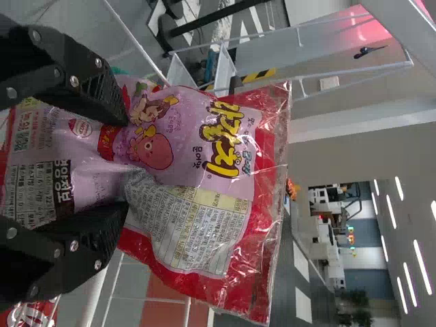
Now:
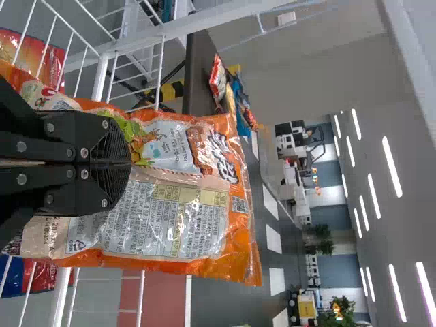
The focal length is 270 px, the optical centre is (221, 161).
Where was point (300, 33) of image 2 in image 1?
[344, 97]
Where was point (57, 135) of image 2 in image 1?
on the gripper
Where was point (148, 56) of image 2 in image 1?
hidden
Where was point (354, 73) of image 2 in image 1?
[404, 140]
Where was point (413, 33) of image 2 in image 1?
out of view
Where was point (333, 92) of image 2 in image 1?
[379, 158]
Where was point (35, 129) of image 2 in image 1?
on the gripper
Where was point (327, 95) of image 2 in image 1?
[372, 160]
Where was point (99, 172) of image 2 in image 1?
moved
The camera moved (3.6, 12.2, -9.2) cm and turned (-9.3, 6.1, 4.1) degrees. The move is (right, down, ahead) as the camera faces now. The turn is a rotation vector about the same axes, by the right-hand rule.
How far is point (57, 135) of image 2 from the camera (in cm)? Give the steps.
Same point in image 1: it moves with the camera, so can't triangulate
Estimated depth ≈ 11.2 cm
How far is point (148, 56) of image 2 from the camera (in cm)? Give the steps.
Same point in image 1: hidden, so can't triangulate
Estimated depth ≈ 211.8 cm
